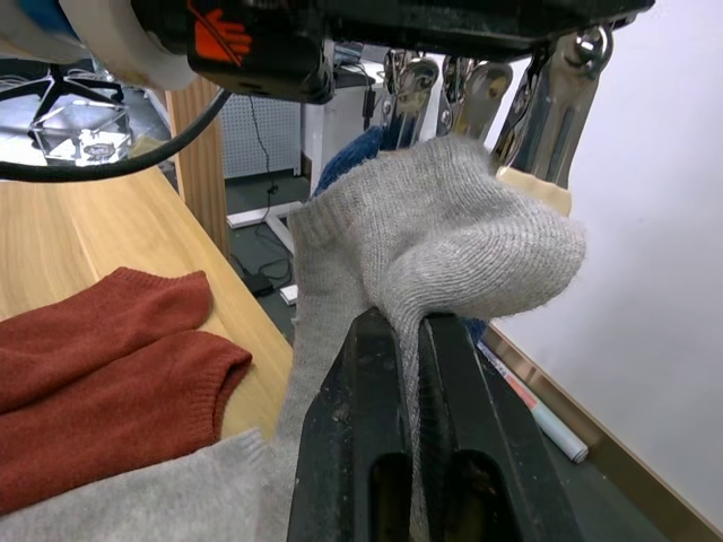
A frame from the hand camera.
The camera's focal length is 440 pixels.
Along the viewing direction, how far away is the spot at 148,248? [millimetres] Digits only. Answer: 394
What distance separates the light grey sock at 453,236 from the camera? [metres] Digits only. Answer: 0.083
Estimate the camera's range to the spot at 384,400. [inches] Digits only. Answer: 2.5
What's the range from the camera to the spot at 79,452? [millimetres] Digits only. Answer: 231
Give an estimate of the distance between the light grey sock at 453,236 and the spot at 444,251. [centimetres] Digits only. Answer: 0.4
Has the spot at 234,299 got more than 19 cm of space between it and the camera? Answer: Yes.
